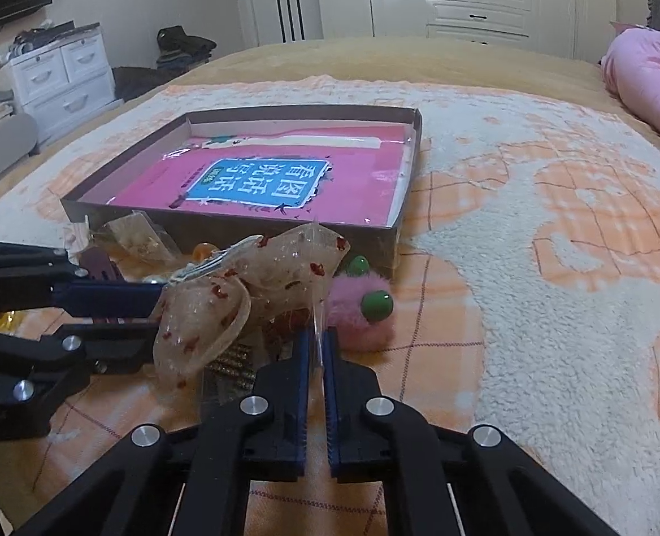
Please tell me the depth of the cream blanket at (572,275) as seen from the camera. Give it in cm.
18.1 centimeters.
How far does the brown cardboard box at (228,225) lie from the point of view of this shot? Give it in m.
0.202 meters.
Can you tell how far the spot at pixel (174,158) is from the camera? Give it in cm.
37.7 centimeters.
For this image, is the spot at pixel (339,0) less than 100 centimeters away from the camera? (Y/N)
N.
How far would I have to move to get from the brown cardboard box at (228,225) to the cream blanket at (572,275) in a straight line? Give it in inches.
8.6 inches.
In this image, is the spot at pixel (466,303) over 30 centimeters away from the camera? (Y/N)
N.
